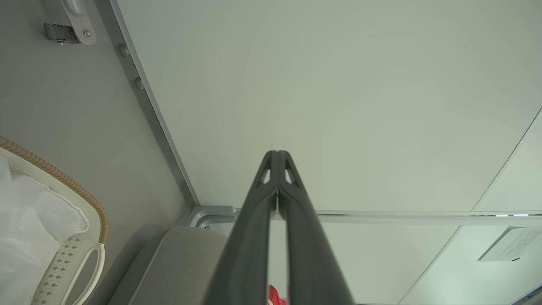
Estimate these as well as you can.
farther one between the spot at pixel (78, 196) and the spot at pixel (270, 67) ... the spot at pixel (270, 67)
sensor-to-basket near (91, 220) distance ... 37.1 cm
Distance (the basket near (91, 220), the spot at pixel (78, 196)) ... 6.9 cm
